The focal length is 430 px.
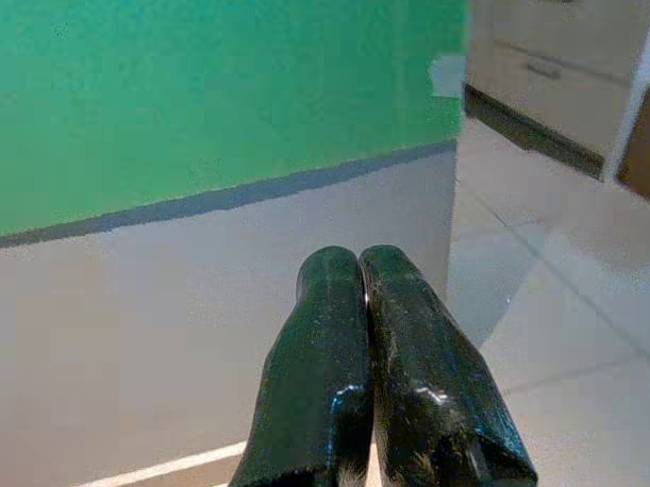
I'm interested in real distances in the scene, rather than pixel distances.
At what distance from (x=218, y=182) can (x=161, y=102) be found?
89 mm

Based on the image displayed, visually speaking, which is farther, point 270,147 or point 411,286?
point 270,147

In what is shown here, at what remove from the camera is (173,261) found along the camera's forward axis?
46.3 centimetres

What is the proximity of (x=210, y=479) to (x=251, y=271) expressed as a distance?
18.26 inches

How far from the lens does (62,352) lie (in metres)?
0.502

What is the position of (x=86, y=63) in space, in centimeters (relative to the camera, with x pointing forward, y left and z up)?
(33.5, 18.6, 14.1)

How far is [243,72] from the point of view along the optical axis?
1.199 ft

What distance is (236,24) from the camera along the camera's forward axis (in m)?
0.343

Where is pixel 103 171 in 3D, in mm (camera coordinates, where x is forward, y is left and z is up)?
(388, 200, 65)

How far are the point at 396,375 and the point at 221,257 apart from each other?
0.431 meters

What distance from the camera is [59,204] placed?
0.397 m

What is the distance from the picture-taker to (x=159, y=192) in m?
0.411

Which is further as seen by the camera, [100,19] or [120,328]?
[120,328]

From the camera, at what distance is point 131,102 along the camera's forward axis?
35.9 cm

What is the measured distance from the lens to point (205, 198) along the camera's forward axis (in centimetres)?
42.7

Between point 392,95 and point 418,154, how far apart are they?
76mm

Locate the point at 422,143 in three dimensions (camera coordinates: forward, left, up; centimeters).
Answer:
(44.8, -10.1, 10.4)

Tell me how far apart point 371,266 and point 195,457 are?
0.740 meters

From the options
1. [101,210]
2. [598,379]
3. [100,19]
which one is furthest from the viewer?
[598,379]

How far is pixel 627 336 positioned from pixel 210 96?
100.7 centimetres

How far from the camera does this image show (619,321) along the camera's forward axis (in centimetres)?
97.7

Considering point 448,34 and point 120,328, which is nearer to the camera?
point 448,34

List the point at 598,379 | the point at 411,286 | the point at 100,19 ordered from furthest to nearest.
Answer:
the point at 598,379
the point at 100,19
the point at 411,286
